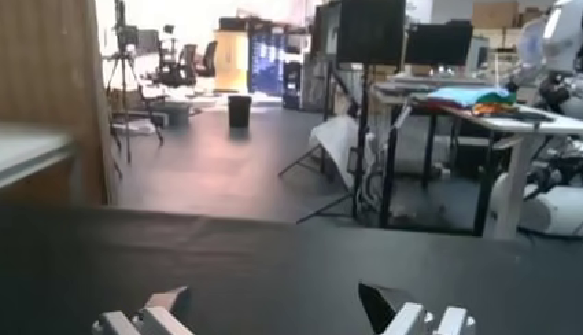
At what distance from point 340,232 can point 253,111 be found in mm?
5594

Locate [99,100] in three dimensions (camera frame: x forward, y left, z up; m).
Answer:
(1.118, 0.489, 0.169)

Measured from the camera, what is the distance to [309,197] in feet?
10.24

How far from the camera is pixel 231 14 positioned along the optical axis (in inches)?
253.07

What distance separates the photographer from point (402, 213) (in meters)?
2.87

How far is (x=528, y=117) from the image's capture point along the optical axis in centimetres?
155.1

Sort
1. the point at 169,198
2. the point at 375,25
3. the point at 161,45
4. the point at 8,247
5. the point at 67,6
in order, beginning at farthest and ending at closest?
the point at 161,45
the point at 169,198
the point at 375,25
the point at 67,6
the point at 8,247

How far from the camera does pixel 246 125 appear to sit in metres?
5.31

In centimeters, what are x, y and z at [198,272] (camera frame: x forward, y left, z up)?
(50.2, 10.7, -11.9)

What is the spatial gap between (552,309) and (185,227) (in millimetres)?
440

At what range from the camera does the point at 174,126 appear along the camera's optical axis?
511.5 cm

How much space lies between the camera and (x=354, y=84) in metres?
3.83

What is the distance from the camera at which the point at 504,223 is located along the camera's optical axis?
1.69 meters

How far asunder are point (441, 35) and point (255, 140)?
1.93m

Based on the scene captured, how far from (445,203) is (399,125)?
113.4 centimetres

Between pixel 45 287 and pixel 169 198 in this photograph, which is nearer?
pixel 45 287

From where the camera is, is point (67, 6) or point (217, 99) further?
point (217, 99)

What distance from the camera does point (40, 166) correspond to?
41.29 inches

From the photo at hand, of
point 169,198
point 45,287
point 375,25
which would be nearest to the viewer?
point 45,287

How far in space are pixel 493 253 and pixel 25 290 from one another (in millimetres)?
556

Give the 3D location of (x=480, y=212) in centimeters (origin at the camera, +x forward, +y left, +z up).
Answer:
(236.1, -95.5, -22.9)

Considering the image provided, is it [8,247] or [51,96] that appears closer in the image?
[8,247]

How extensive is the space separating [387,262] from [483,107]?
1338mm
